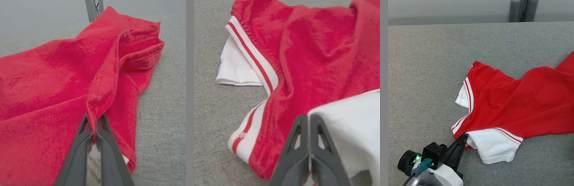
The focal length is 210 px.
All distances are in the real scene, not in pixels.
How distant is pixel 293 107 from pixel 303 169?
0.09 m

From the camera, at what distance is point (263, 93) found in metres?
0.18

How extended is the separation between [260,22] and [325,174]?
188 mm

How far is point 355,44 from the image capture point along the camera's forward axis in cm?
19.4

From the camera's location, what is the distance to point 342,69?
183mm

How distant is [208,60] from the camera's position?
0.687 ft

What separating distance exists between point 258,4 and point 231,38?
0.05 m

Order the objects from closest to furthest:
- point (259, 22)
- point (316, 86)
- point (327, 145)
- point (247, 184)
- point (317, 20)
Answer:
1. point (327, 145)
2. point (247, 184)
3. point (316, 86)
4. point (317, 20)
5. point (259, 22)

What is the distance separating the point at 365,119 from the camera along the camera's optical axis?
0.388 ft

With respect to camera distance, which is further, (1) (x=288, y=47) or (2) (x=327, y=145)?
(1) (x=288, y=47)

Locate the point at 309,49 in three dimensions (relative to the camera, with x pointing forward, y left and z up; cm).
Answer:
(19.0, -2.0, 3.9)

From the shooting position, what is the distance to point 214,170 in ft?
0.46

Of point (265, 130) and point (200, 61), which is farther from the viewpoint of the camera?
point (200, 61)

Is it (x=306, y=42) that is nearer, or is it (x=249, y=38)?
(x=306, y=42)

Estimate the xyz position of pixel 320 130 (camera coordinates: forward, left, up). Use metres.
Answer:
(0.091, -0.015, -0.017)

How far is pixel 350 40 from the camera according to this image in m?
0.20

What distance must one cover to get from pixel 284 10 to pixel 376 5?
0.383 ft

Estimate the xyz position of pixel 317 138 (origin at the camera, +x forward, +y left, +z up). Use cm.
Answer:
(8.5, -1.3, -1.9)

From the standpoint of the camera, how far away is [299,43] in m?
0.19

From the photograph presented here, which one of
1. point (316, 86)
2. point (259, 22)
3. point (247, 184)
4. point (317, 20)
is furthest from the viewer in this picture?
point (259, 22)

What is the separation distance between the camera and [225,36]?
0.24 metres

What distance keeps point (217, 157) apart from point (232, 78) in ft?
0.23
